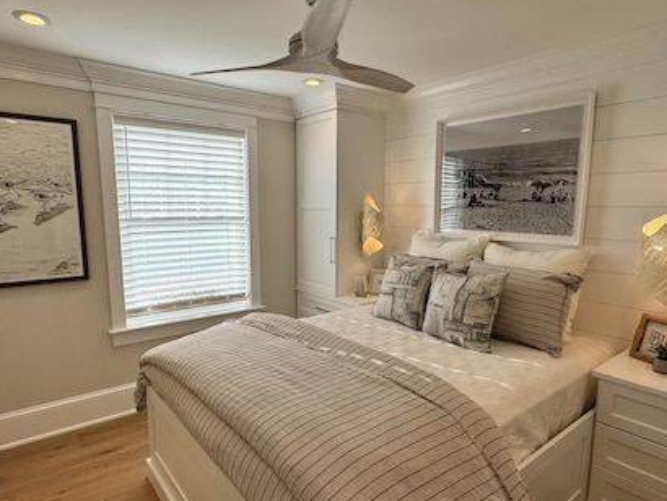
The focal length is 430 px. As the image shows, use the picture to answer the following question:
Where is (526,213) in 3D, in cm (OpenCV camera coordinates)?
(117, -22, 262)

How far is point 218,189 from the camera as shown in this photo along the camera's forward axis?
3.27 m

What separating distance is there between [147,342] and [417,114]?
8.44 ft

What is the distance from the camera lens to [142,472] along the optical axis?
2.31 m

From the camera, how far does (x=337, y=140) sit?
318 cm

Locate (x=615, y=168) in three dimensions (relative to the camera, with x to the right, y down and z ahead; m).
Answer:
(1.49, -0.43, 2.28)

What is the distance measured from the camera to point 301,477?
3.65 ft

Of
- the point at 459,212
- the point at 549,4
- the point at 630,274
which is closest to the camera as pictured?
the point at 549,4

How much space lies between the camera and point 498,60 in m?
2.55

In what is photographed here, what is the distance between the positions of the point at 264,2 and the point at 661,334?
2.34m

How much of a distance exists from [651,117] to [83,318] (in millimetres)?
3430

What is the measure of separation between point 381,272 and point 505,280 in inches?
51.0

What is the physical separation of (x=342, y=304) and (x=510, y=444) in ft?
6.06

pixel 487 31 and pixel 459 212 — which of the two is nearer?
pixel 487 31

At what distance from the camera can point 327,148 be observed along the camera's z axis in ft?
10.7

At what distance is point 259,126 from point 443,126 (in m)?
1.40

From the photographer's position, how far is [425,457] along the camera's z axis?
1.20 meters

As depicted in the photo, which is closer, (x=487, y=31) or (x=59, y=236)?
(x=487, y=31)

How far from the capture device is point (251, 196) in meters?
3.38

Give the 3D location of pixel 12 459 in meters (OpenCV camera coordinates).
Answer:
(-1.84, 1.20, 2.40)

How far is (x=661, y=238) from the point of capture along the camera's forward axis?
6.33ft

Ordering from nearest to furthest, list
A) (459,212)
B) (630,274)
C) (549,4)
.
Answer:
(549,4)
(630,274)
(459,212)
